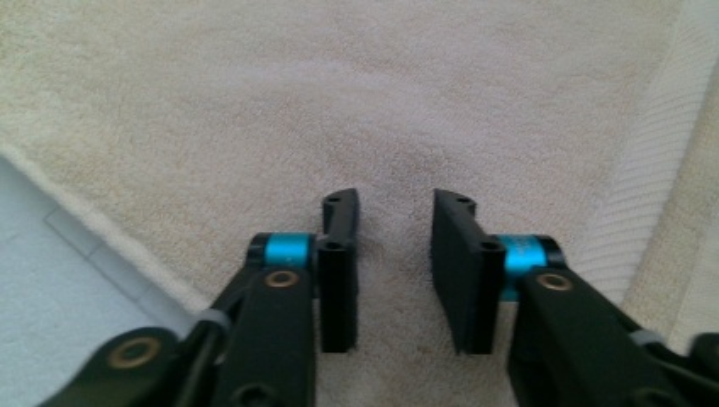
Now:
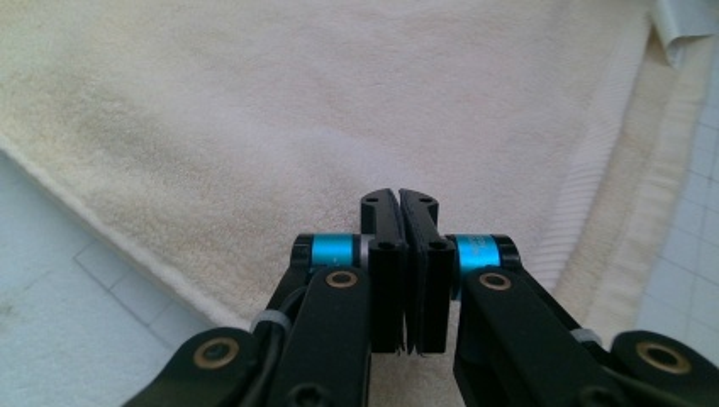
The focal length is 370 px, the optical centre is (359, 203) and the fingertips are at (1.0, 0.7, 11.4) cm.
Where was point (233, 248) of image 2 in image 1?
[210, 222]
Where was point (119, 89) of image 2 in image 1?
[82, 30]
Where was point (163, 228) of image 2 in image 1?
[129, 194]
